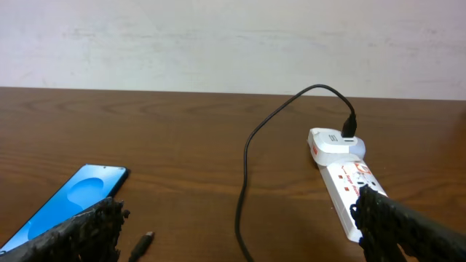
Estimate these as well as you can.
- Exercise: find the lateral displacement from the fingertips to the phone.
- Left by 7.3 inches
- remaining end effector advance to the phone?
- About 7.3 inches
